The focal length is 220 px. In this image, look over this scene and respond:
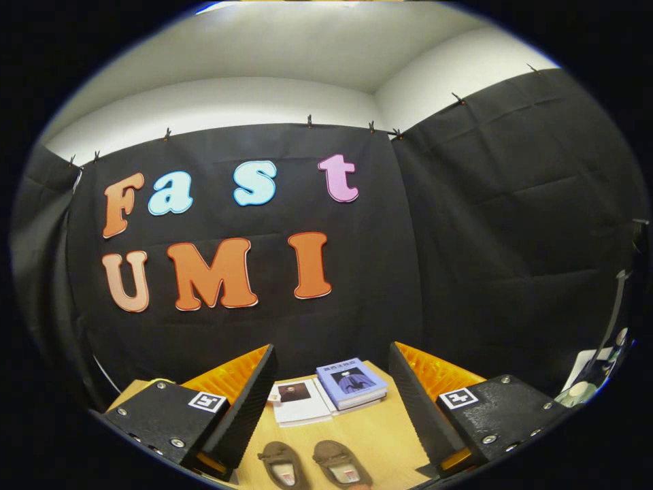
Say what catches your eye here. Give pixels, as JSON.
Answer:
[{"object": "wooden table", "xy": [381, 429]}]

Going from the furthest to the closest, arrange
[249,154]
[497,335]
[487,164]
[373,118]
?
[373,118]
[249,154]
[487,164]
[497,335]

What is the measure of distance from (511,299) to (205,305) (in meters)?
1.281

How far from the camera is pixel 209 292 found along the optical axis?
80.8 centimetres

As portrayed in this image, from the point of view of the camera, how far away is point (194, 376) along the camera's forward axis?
0.701 m

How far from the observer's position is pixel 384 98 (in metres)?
1.779

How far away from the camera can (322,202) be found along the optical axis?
40.99 inches

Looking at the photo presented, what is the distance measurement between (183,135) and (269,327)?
122.8 centimetres

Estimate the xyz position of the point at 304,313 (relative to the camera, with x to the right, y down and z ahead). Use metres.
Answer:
(-0.096, 0.333, 0.906)

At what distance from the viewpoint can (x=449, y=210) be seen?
3.236 feet

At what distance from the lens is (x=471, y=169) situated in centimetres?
85.6

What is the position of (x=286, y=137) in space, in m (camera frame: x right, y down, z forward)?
(-0.222, -0.667, 1.068)

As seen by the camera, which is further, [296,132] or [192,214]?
[296,132]

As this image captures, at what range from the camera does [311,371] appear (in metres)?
0.854

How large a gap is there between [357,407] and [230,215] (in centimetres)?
95.2

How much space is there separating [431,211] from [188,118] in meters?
1.937

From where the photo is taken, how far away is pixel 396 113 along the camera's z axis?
1.663 m

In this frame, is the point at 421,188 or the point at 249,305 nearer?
the point at 249,305
